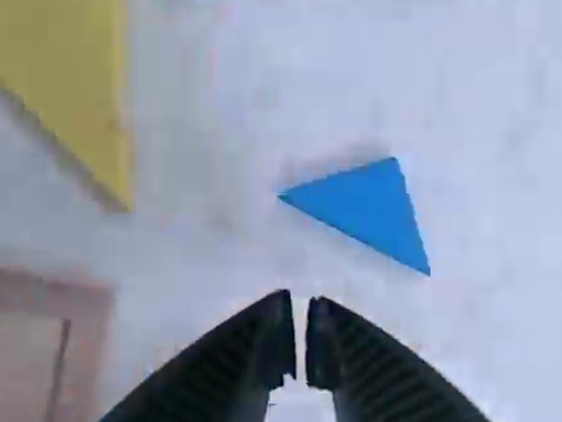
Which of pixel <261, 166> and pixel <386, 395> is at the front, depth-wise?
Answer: Pixel <386, 395>
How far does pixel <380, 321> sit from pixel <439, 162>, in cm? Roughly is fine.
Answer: Approx. 5 centimetres
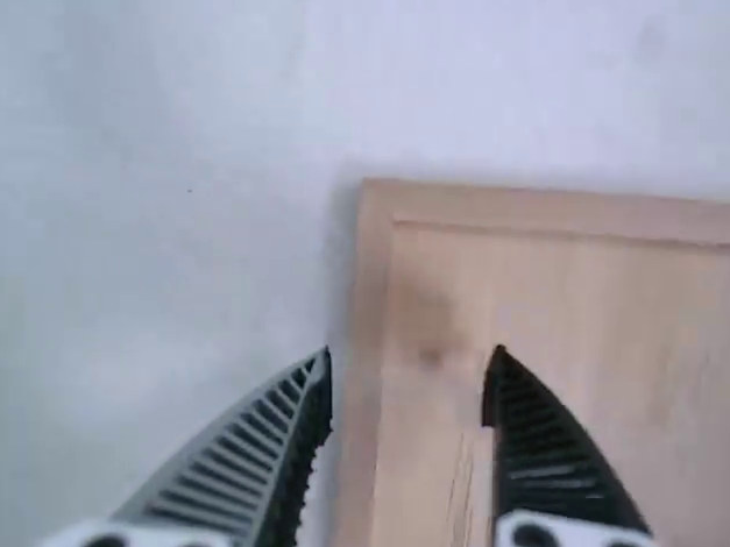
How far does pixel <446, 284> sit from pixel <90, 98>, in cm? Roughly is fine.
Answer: Approx. 10 centimetres
